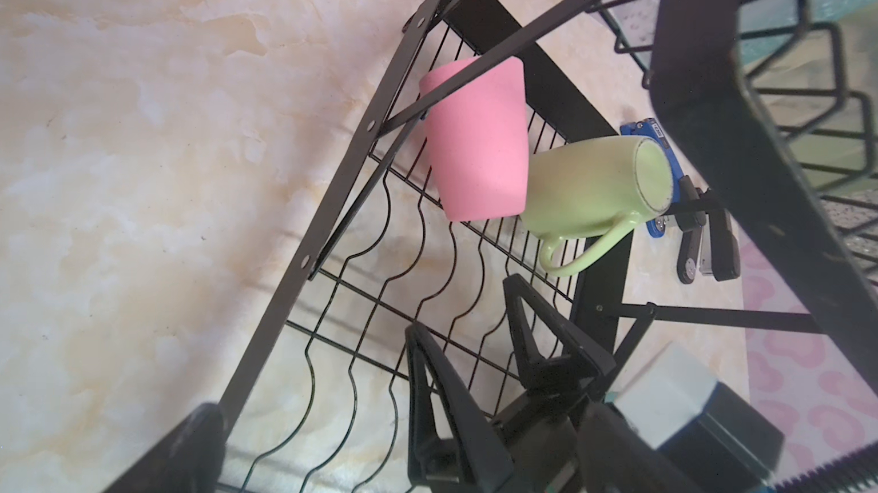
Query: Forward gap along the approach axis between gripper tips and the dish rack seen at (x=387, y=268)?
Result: 199mm
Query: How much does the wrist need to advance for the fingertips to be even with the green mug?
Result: 215mm
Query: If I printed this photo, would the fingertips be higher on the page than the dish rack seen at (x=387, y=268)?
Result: No
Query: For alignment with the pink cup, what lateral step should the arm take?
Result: Right by 59mm
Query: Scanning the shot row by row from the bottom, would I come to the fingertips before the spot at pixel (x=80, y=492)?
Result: No
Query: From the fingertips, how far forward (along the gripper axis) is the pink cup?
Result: 189mm
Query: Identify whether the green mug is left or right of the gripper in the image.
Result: Right
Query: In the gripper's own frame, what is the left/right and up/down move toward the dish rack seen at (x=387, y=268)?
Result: Left by 5mm, then down by 95mm
